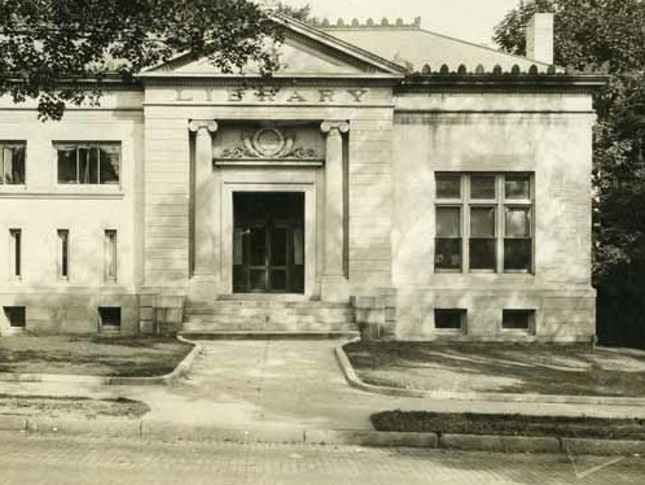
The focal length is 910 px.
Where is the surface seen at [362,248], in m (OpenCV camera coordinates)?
(1.16, 0.16, 27.30)

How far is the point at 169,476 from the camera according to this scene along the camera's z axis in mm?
9651

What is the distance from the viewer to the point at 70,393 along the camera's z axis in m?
14.5

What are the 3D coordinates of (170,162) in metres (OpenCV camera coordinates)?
(-4.54, -2.37, 26.80)

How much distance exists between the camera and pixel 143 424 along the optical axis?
12.1 m

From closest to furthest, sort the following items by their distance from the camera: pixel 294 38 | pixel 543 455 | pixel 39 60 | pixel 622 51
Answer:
pixel 543 455 → pixel 39 60 → pixel 294 38 → pixel 622 51

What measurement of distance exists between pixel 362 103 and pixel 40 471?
19.2m

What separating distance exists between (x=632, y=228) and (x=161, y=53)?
21.9 metres

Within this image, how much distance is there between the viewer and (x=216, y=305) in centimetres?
2605

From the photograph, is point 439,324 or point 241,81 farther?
point 439,324

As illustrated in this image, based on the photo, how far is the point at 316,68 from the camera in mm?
26965

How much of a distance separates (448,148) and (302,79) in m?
4.98

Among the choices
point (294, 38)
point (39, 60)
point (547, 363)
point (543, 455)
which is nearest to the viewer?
point (543, 455)

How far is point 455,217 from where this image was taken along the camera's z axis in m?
28.3

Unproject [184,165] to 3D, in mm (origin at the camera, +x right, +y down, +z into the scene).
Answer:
(-4121, -2300, 26860)

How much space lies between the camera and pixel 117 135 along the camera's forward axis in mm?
27336

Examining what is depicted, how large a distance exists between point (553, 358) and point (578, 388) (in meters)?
6.15

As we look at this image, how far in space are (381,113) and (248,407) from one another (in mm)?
14893

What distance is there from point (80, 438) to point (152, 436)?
3.10 feet

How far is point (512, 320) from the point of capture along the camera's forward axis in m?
28.5

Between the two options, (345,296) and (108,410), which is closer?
(108,410)

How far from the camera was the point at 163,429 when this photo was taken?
39.9 ft
